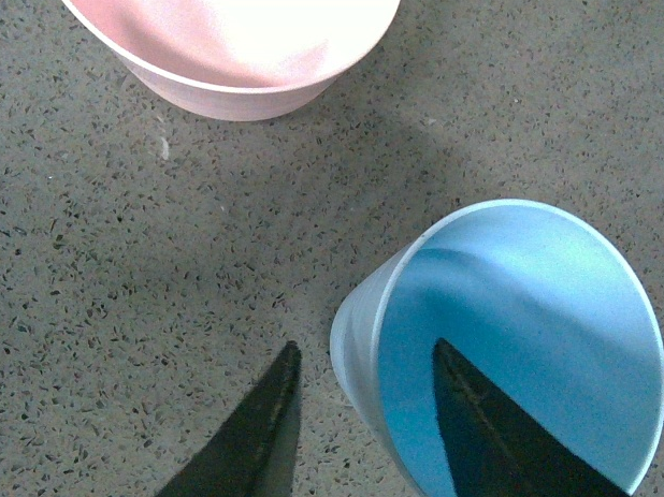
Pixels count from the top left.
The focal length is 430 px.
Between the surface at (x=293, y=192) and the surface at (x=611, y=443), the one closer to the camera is the surface at (x=611, y=443).
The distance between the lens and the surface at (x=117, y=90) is 6.3 inches.
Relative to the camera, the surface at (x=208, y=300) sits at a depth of 6.1 inches.
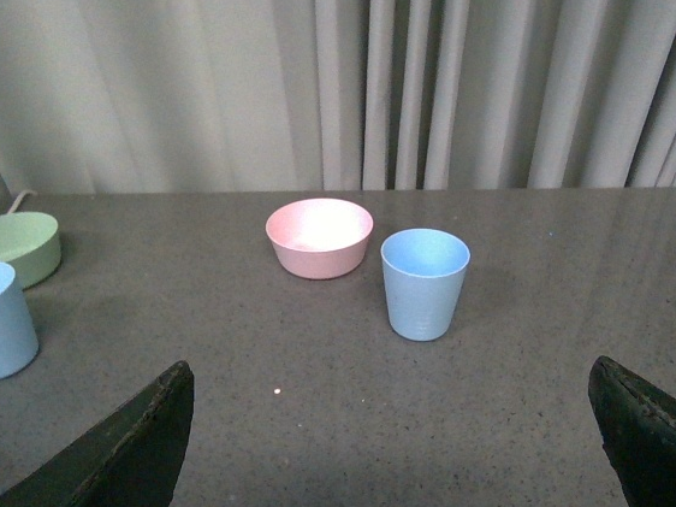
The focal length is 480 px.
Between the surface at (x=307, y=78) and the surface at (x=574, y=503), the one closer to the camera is the surface at (x=574, y=503).
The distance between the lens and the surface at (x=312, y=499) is 12.2 inches.
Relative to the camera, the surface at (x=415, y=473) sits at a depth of 12.6 inches.
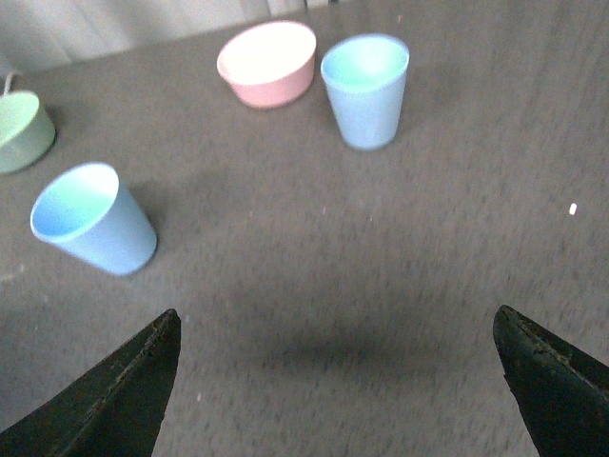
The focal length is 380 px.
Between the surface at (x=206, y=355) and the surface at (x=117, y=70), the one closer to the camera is the surface at (x=206, y=355).
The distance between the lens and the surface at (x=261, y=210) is 14.1 inches.
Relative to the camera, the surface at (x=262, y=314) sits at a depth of 11.8 inches.
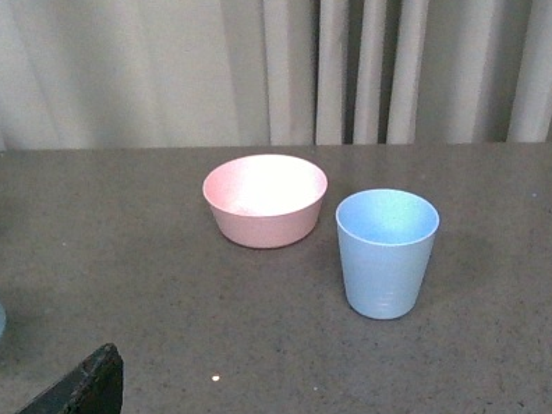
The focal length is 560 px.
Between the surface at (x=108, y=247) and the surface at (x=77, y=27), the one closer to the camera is the surface at (x=108, y=247).
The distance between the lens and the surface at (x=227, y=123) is 27.6 inches.
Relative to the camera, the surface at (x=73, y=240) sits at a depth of 21.4 inches.
